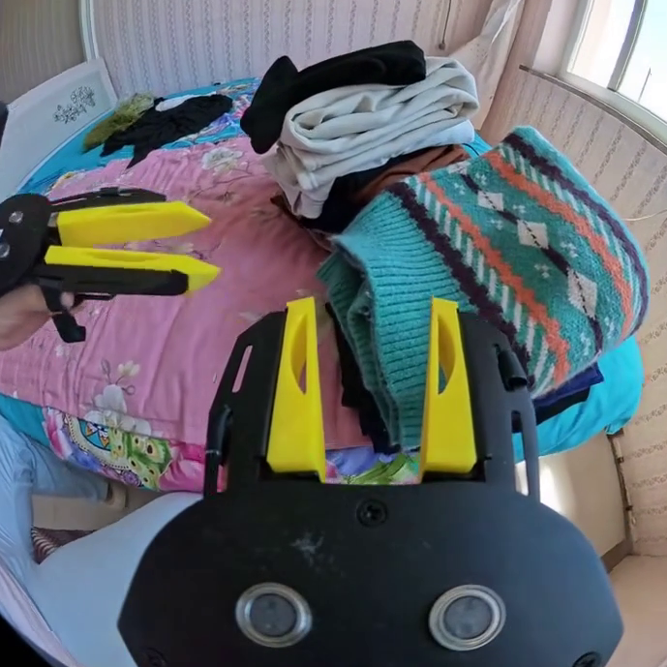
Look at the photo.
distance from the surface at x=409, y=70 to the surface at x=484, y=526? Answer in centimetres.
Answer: About 41.8 centimetres
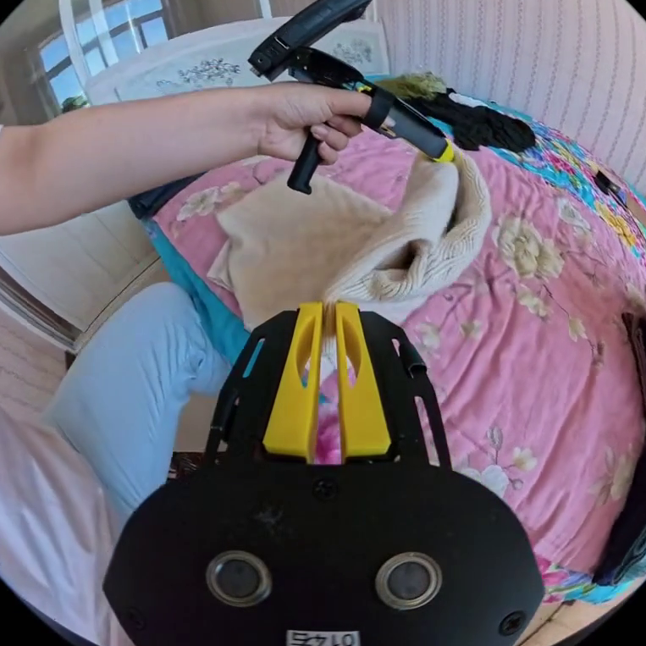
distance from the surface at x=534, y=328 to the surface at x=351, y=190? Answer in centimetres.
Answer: About 45.9 centimetres
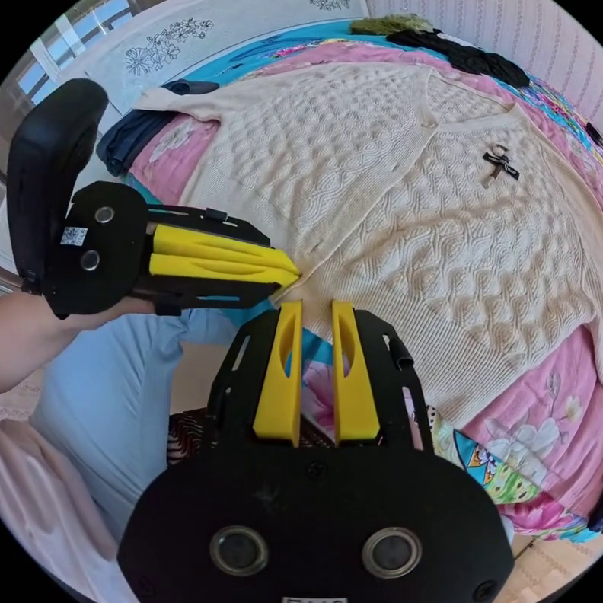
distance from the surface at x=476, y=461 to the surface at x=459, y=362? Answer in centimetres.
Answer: About 13.5 centimetres
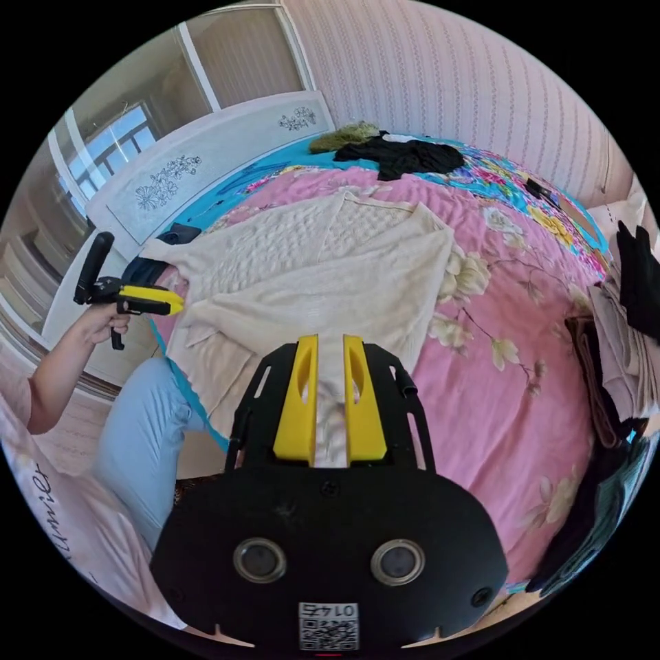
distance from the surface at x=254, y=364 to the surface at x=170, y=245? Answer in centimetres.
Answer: About 74.0 centimetres
